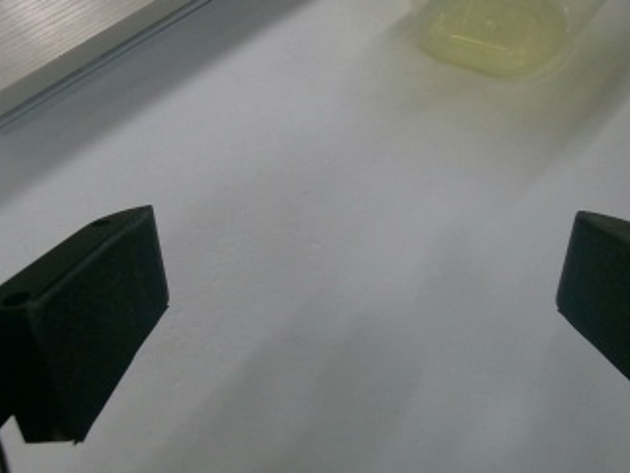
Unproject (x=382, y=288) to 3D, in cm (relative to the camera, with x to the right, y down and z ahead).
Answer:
(2.3, 1.8, 14.3)

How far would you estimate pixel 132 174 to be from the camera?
0.581ft

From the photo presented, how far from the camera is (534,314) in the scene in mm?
134

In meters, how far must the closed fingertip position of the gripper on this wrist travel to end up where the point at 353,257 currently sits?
0.039

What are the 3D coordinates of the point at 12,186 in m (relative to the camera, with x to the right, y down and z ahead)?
(-0.124, -0.021, 0.180)

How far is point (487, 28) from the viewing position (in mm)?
201

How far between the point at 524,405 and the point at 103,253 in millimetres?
117

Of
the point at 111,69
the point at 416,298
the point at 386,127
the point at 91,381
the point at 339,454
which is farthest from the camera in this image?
the point at 111,69

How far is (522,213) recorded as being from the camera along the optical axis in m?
0.152

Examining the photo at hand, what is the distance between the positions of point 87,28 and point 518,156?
0.202 metres

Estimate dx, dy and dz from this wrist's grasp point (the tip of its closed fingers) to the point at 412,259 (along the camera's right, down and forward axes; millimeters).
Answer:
(19, 6, 36)

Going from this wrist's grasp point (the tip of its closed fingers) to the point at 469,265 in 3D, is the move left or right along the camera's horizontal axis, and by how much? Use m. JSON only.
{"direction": "right", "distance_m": 0.038}

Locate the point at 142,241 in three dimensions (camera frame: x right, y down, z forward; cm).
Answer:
(-3.4, 0.1, 8.7)

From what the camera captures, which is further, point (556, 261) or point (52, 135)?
point (52, 135)

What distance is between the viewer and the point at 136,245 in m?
0.085

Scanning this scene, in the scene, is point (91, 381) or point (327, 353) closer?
point (91, 381)

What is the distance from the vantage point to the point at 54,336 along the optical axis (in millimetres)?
64

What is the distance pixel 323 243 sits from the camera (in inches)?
6.05

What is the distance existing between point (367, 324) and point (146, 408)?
72 mm

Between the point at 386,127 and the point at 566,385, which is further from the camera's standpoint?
the point at 386,127

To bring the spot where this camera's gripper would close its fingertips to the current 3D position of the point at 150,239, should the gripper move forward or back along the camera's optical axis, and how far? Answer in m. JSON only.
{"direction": "back", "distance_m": 0.021}

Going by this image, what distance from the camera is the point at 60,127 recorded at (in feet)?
0.637

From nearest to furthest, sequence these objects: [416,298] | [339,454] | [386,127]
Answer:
[339,454] < [416,298] < [386,127]

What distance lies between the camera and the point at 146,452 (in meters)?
0.125

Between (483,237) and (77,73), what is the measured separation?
0.641 ft

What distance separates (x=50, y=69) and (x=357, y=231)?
15.7 cm
